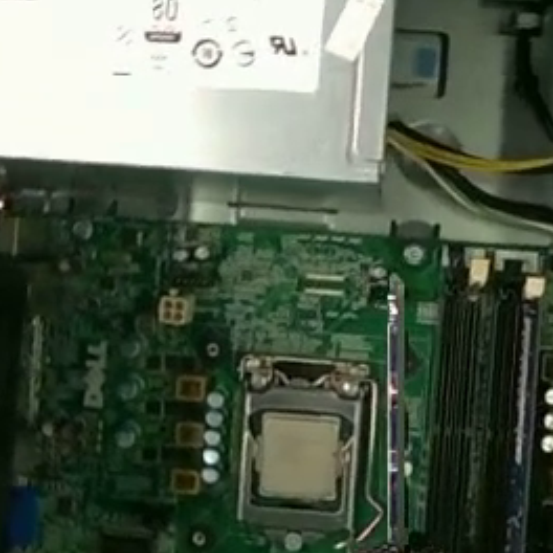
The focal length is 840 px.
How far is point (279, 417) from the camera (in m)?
0.32
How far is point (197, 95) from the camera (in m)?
0.19
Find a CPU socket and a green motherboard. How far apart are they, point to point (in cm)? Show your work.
CPU socket: at (304, 409), depth ≈ 32.1 cm
Green motherboard: at (231, 378), depth ≈ 32.6 cm
Offset across the image ≈ 3.1 cm
Depth offset = 32.6 - 32.1 = 0.5 cm
Distance = √(offset across the image² + depth offset²) = √(3.1² + 0.5²) = 3.1 cm
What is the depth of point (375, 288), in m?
0.33
